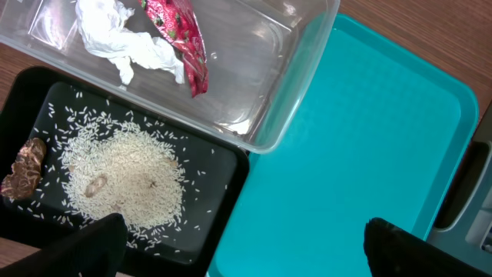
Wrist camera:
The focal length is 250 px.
**Whether the white tissue is to the gripper's right.**
no

**How far forward must the end effector still travel before its fingertips come level with the red wrapper?**
24cm

**how far do I still have to push forward to be even with the white tissue**
22cm

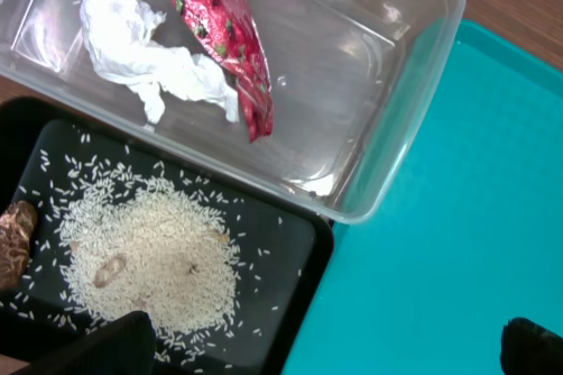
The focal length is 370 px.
**Whether the black tray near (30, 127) is to the gripper's right.**
no

**How far forward must the end effector still travel before its fingertips come level with the red wrapper?**
25cm

**how far do I still have to push forward to be even with the black tray**
21cm

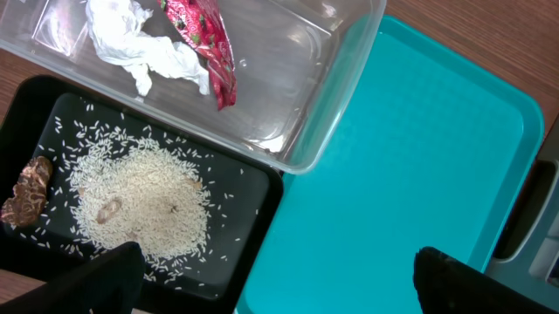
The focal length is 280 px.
**Whether the white tissue is to the gripper's right.**
no

**How far forward must the end effector still travel before its fingertips come level with the white tissue?**
22cm

**how far do I still have to push forward to be even with the black tray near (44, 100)**
21cm

